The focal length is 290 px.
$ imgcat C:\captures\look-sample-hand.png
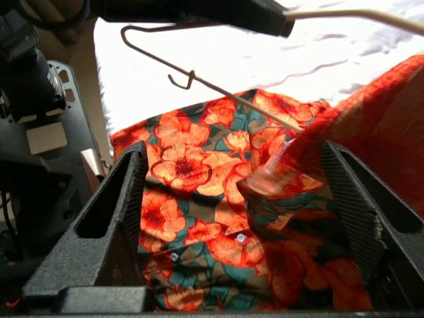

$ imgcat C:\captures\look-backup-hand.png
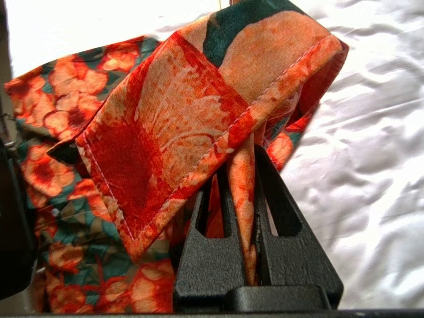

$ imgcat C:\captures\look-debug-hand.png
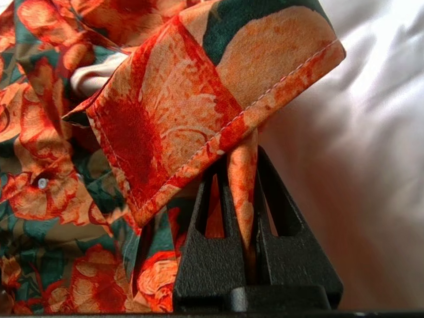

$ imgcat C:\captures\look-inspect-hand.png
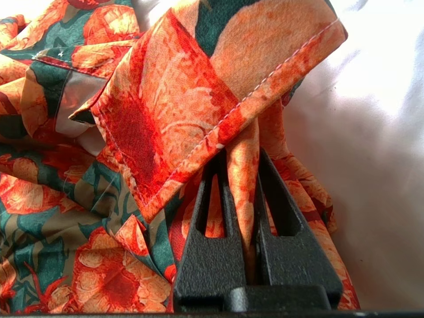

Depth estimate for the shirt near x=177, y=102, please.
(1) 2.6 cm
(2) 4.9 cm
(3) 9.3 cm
3
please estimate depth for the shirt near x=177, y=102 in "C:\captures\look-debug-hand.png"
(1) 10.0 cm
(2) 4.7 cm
1
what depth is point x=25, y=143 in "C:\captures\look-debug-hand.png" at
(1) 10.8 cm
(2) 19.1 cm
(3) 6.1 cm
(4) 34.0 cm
4
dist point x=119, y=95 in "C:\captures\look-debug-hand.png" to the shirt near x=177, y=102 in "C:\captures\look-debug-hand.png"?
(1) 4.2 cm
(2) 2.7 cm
2
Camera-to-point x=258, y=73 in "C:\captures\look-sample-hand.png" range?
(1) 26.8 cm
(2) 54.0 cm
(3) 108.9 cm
2
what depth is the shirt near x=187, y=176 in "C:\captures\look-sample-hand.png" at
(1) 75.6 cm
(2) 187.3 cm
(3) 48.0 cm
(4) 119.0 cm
3
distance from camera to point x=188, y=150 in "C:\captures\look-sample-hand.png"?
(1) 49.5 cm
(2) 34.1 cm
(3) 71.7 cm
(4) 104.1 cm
1
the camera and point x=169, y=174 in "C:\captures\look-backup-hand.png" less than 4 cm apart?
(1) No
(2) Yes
1
